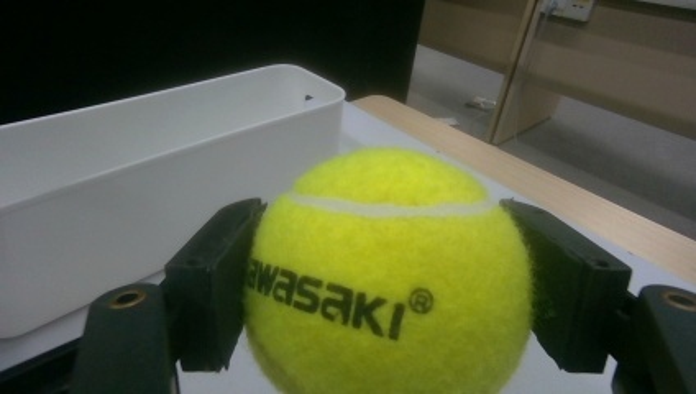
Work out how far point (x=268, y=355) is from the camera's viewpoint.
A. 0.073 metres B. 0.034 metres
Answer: A
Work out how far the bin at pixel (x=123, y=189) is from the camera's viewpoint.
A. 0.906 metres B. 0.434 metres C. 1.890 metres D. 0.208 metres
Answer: D
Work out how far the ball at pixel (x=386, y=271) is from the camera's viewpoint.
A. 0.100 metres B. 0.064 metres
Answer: B
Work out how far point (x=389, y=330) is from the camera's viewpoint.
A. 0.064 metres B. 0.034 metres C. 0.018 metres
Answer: A
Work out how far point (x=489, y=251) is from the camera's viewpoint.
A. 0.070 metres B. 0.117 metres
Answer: A
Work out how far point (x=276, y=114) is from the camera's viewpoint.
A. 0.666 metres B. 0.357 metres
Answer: B
